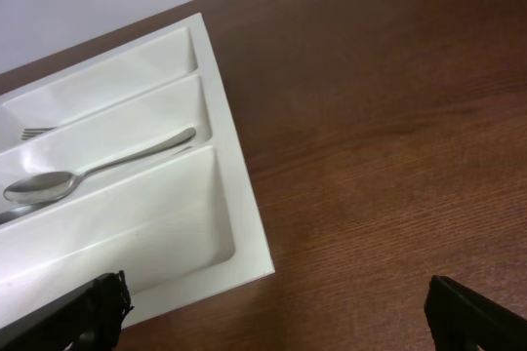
- how much left or right till im lined up with the spoon near (46,186)
A rough figure will do.
- Left by 0.22 metres.
- What distance is the spoon near (46,186) from the camera at? A rough figure will do.
- 0.31 metres.
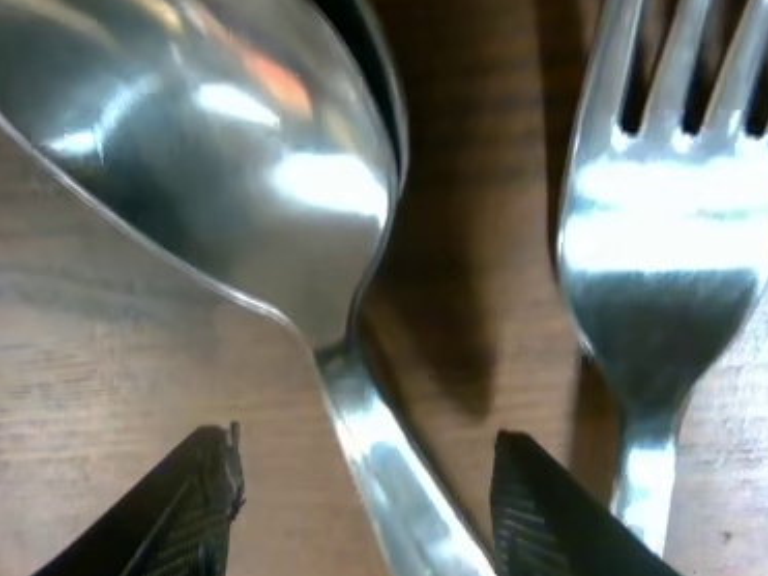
- how much left or right till im lined up with the fork near (673,193)
A rough figure will do.
- Right by 0.04 metres.
- What distance is the large metal spoon near (129,40) from the camera at? A rough figure will do.
- 0.08 metres.
